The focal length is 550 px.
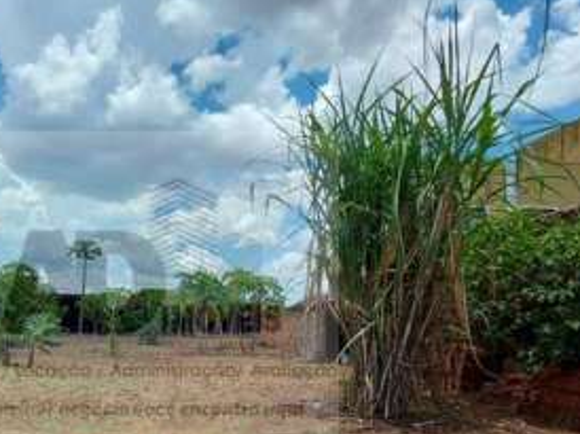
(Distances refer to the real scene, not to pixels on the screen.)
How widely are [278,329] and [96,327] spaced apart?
26.1ft

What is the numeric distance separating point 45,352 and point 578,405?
11.1 metres

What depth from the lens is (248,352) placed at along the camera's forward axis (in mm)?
15936

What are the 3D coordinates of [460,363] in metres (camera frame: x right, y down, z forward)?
(1.46, 1.38, 5.40)

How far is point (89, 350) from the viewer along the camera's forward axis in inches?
581

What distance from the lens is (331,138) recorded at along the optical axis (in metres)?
4.62

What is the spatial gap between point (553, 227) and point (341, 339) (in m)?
2.43

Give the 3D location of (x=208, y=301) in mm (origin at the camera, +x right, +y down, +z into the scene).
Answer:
(-3490, 3638, 22810)

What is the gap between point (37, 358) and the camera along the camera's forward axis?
11.3m

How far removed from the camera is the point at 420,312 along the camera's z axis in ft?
14.1

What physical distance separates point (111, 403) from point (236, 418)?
69.9 inches

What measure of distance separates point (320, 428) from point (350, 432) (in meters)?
0.22

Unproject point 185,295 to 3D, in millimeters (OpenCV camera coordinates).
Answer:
(-4341, 3269, 22054)

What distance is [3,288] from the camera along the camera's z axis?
1103 cm

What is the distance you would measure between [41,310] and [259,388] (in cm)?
907

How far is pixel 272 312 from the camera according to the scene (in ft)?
82.7

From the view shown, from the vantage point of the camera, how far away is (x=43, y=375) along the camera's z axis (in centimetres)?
809

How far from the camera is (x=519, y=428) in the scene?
4.77 m
